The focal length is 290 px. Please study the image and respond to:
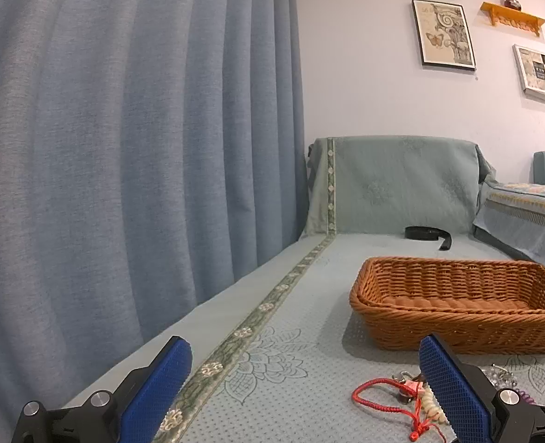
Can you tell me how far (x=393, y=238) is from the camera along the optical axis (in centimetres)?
99.1

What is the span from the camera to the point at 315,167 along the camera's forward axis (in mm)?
1301

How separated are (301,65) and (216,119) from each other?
970 mm

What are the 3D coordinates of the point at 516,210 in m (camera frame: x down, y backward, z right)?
(-0.066, -0.674, 0.774)

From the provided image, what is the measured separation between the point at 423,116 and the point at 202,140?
1115mm

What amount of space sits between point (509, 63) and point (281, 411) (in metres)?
1.824

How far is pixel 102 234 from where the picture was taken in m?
0.391

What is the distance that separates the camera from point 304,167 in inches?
54.42

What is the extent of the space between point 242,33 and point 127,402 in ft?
3.072

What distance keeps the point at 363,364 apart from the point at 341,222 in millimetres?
975

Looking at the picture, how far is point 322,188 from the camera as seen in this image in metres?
1.244

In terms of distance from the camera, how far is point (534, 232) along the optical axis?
20.83 inches

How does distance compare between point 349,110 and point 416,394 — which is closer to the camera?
point 416,394

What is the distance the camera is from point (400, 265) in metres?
0.388

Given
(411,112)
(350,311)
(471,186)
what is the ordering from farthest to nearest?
(411,112) > (471,186) > (350,311)

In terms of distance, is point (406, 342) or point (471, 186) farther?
point (471, 186)

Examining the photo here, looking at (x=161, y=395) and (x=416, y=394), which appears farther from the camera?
(x=416, y=394)

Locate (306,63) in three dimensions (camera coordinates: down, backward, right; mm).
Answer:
(-870, -1388, 158)

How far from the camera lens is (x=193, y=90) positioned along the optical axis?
0.622 metres

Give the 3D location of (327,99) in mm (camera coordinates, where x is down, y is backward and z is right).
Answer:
(-642, -1374, 266)

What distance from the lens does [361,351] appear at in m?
0.269

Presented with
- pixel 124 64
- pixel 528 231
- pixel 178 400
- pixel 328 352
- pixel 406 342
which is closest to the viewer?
pixel 178 400

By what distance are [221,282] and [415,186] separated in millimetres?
890
